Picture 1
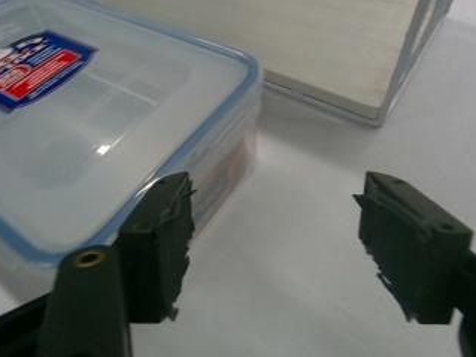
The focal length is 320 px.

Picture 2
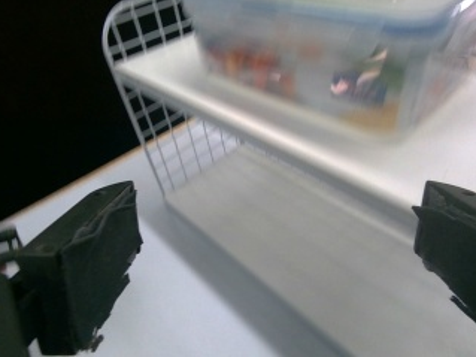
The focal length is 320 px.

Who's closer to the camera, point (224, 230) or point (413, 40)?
point (413, 40)
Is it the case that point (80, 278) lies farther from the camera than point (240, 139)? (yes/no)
no
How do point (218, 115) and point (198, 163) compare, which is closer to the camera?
point (218, 115)
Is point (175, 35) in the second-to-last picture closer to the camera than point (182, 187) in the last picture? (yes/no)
yes
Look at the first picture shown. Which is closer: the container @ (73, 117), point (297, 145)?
the container @ (73, 117)
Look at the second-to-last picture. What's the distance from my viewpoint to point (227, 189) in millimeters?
184mm
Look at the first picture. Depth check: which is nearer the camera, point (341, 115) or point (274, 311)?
point (274, 311)
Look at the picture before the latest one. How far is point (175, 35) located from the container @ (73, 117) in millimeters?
66mm
